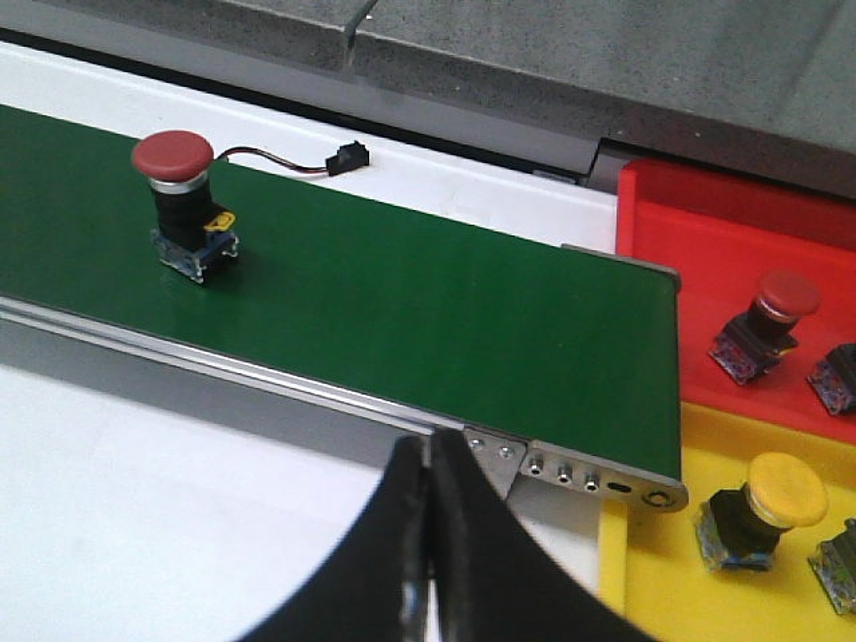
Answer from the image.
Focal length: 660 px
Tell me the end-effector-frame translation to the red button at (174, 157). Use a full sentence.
The displacement from the fingertips to the red button at (174, 157) in the end-effector frame is 12.5 centimeters to the left, 2.6 centimeters up and 22.5 centimeters forward.
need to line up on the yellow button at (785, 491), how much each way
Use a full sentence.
In its own frame, the gripper should go toward the yellow button at (785, 491) by 16.8 centimeters to the right and 12.3 centimeters down.
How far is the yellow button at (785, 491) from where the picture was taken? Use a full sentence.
In camera coordinates, the yellow button at (785, 491) has a depth of 31.7 centimeters.
